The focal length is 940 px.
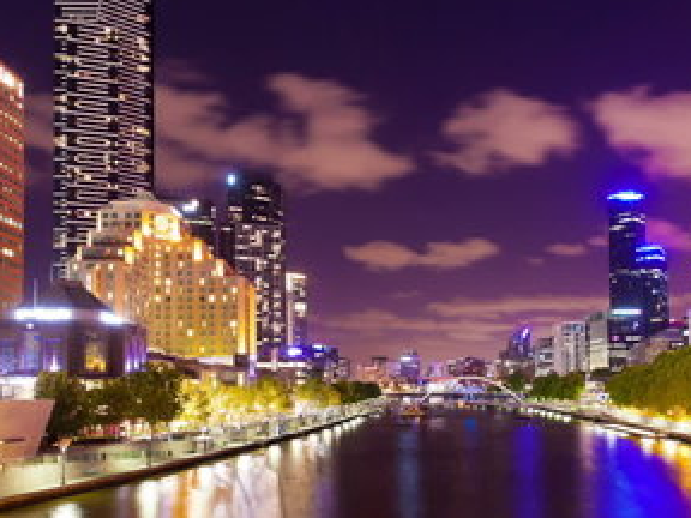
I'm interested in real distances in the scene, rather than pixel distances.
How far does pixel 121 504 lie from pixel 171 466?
17.2 m

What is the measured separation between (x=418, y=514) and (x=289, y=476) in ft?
63.9

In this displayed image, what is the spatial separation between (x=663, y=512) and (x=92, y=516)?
27221mm

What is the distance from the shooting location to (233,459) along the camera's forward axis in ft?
254

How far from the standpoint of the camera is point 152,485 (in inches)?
2076

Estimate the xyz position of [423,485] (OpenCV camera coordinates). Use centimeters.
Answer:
(497, 1479, 6146)

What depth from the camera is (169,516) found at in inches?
1595

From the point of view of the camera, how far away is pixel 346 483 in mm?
61309

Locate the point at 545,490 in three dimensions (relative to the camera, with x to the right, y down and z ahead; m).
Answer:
(12.14, 14.21, 58.47)

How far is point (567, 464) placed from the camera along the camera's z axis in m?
78.8

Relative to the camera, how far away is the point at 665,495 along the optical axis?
54167mm

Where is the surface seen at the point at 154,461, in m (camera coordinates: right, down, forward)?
(-12.33, 13.10, 59.49)

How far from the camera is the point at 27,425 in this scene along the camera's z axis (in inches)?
2597

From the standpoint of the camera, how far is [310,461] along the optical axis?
7842 centimetres

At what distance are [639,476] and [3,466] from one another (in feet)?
144

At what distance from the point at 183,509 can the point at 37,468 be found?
7.24 m

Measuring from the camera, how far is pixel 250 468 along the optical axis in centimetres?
6832

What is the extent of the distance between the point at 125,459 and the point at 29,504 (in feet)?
46.8
